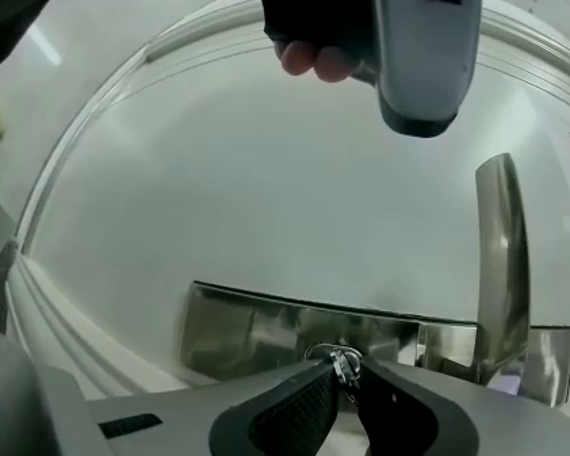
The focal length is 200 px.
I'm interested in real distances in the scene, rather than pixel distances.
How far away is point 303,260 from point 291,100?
0.214 m

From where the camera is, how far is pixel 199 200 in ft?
0.715

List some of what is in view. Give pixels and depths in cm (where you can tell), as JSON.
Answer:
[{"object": "metal key", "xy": [343, 366]}, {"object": "brushed-steel lock plate", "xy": [249, 333], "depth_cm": 14.1}]

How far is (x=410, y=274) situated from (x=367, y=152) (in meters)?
0.122

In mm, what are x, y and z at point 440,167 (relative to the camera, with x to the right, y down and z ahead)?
(138, -62, 152)

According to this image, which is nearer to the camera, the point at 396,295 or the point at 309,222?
the point at 396,295

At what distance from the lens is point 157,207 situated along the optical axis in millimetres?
238

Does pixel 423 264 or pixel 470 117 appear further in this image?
pixel 470 117

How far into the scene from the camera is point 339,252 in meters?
0.148

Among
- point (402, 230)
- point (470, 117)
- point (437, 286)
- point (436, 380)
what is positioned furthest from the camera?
point (470, 117)

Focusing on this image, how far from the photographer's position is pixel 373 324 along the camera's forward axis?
11.0 cm

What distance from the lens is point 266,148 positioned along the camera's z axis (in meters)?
0.223

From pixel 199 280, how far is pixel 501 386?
0.210 m

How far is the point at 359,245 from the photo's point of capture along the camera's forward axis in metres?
0.145

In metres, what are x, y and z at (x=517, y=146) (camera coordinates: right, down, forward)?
(0.250, -0.109, 0.133)

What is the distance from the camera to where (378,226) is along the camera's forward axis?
147 mm

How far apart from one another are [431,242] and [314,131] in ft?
0.533

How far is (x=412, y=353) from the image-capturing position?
0.298 feet
